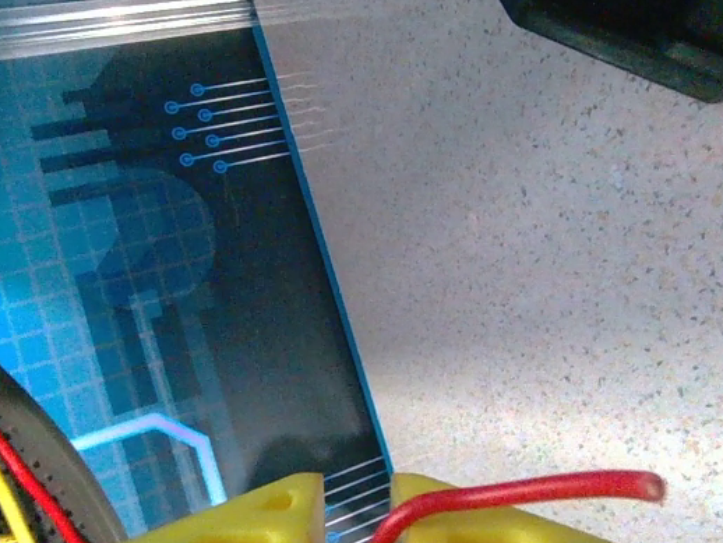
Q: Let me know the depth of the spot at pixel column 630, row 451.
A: About 26.9 cm.
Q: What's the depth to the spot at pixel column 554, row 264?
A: About 28.9 cm.
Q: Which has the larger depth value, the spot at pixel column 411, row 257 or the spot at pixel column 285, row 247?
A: The spot at pixel column 285, row 247.
